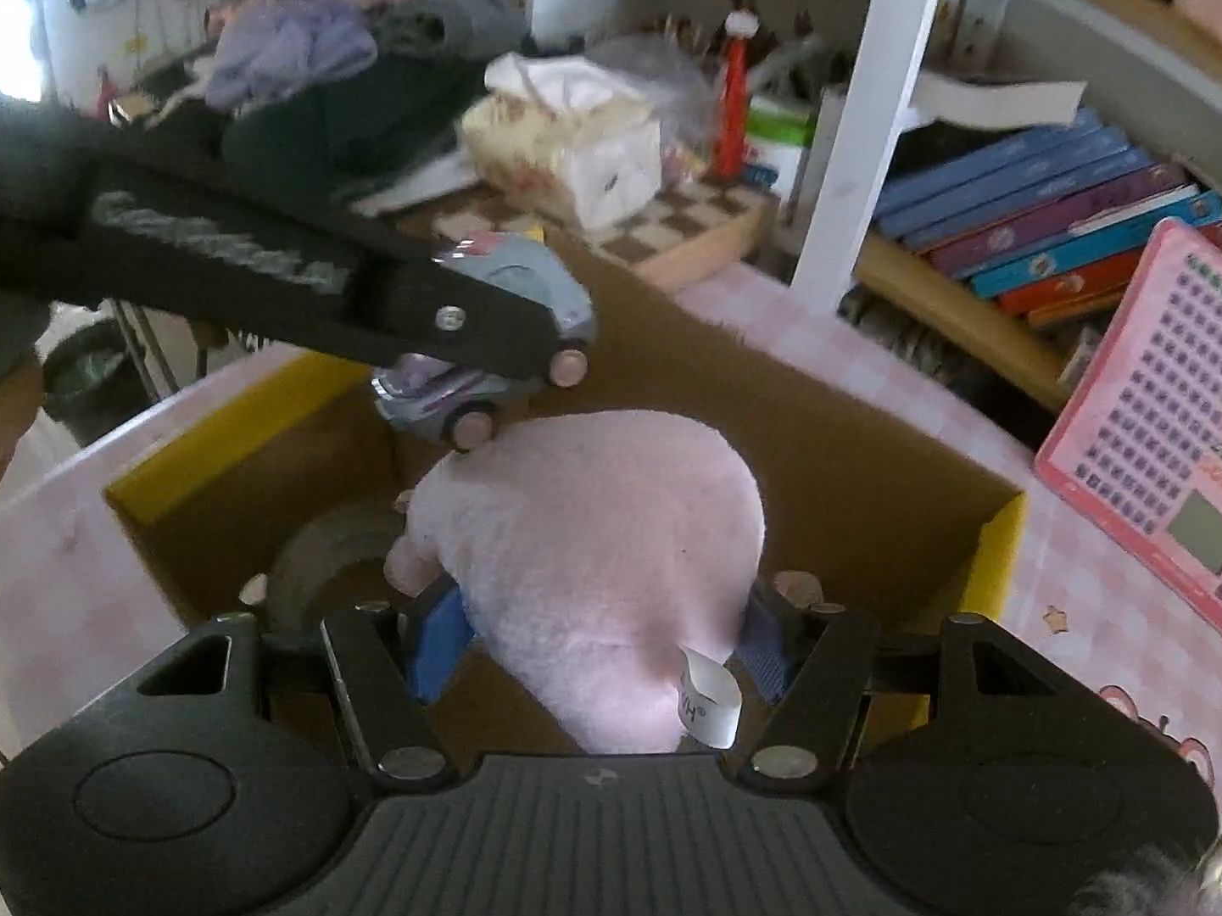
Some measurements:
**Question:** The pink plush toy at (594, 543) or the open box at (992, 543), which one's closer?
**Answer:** It's the pink plush toy.

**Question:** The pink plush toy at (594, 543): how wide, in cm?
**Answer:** The pink plush toy at (594, 543): about 6.5 cm.

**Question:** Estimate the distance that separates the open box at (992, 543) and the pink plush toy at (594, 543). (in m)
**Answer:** Roughly 0.166 m.

